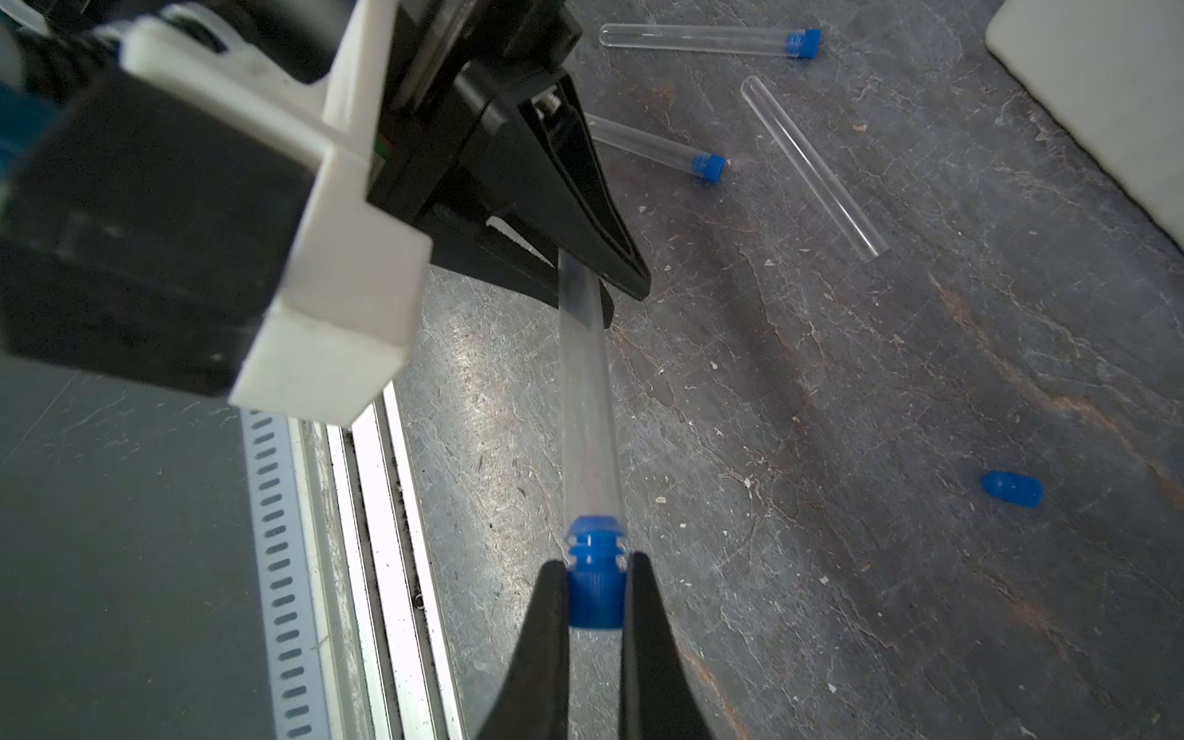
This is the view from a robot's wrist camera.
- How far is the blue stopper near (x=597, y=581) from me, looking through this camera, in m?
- ~0.087m.
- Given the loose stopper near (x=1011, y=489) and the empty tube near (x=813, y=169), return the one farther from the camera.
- The empty tube.
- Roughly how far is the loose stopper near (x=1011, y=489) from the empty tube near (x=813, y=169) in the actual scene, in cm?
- ~21.4cm.
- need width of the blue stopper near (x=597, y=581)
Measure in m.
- ~0.012m.
